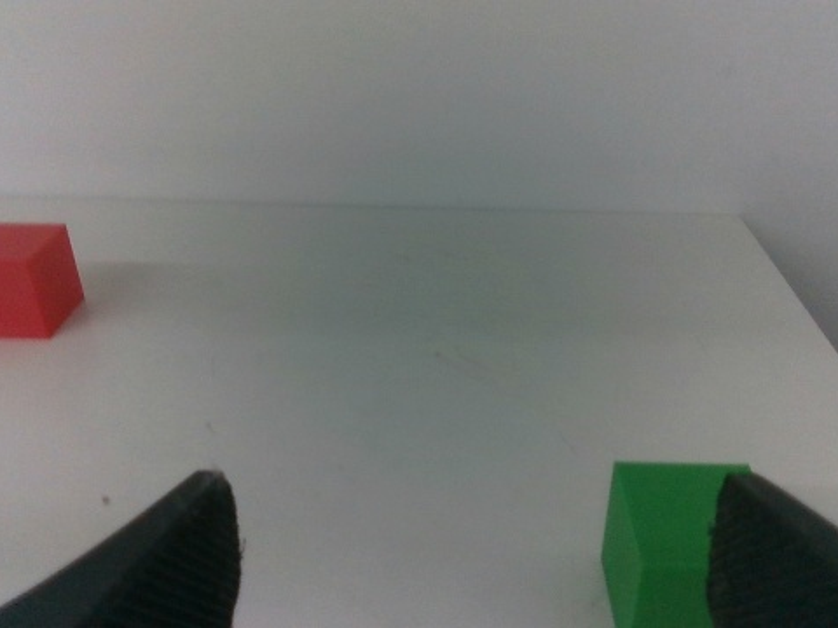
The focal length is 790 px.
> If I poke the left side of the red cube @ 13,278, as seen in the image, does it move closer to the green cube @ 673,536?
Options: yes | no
yes
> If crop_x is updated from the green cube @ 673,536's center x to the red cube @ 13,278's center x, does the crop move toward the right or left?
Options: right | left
left
